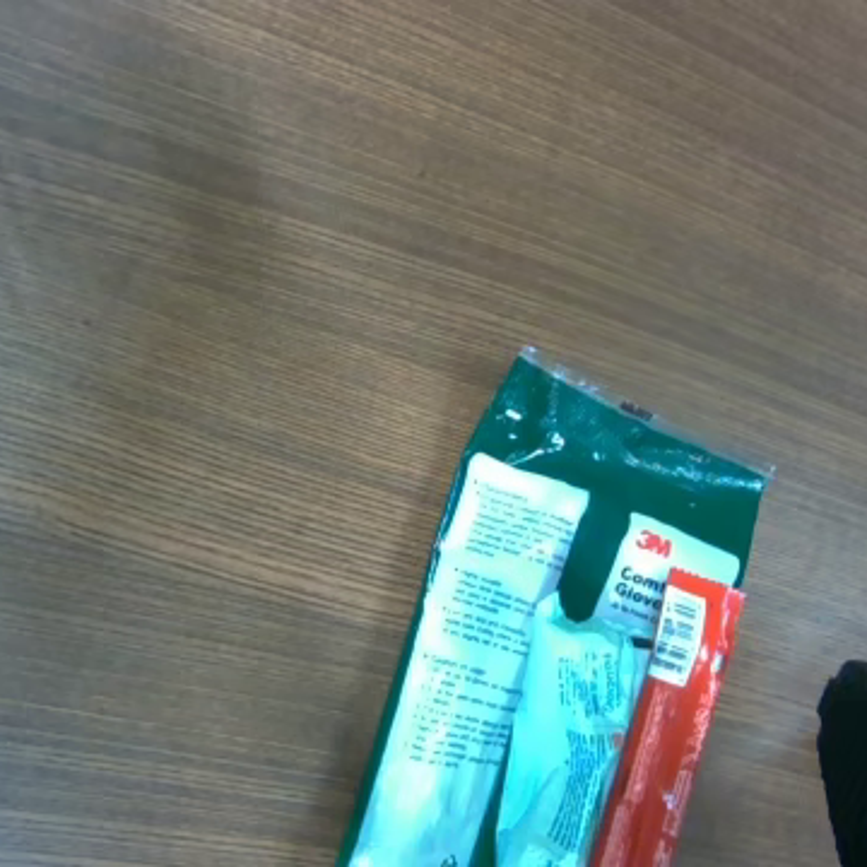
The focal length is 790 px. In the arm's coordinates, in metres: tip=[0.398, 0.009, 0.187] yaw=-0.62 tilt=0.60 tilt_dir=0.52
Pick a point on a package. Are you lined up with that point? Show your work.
Package: pixel (596, 504)
Spot straight below the gripper: (262, 568)
Offset right in the image ~ 0.131 m
Offset up in the image ~ 0.025 m
Image right, in the arm's axes = (cos(yaw), sin(yaw)) = (cos(-0.62), sin(-0.62)) = (0.814, -0.581)
Image up, in the arm's axes = (-sin(yaw), cos(yaw)) = (0.581, 0.814)
Move = offset right * image right + offset up * image up = 0.131 * (0.814, -0.581) + 0.025 * (0.581, 0.814) = (0.121, -0.056) m
New position = tip + move = (0.398, 0.009) + (0.121, -0.056) = (0.519, -0.047) m
Length of the move = sqrt(0.121**2 + (-0.056)**2) = 0.133 m
Lined up (within 0.02 m)? 0.133 >= 0.02, so no
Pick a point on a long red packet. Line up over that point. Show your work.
Long red packet: pixel (704, 603)
Spot straight below the gripper: (262, 568)
Offset right in the image ~ 0.179 m
Offset up in the image ~ -0.016 m
Image right, in the arm's axes = (cos(yaw), sin(yaw)) = (cos(-0.62), sin(-0.62)) = (0.814, -0.581)
Image up, in the arm's axes = (-sin(yaw), cos(yaw)) = (0.581, 0.814)
Move = offset right * image right + offset up * image up = 0.179 * (0.814, -0.581) + (-0.016) * (0.581, 0.814) = (0.136, -0.117) m
New position = tip + move = (0.398, 0.009) + (0.136, -0.117) = (0.534, -0.108) m
Length of the move = sqrt(0.136**2 + (-0.117)**2) = 0.179 m
Lined up to begin with (within 0.02 m)? 0.179 >= 0.02, so no
